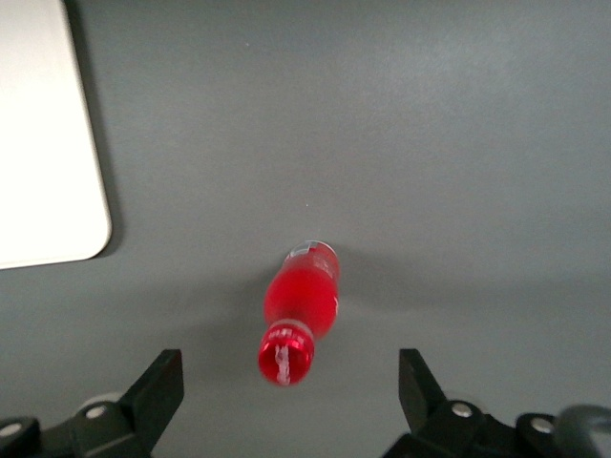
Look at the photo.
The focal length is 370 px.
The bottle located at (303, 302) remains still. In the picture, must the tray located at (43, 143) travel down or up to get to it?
down
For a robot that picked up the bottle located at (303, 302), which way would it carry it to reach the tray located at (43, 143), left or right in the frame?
left
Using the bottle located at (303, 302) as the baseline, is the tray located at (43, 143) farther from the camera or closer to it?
farther
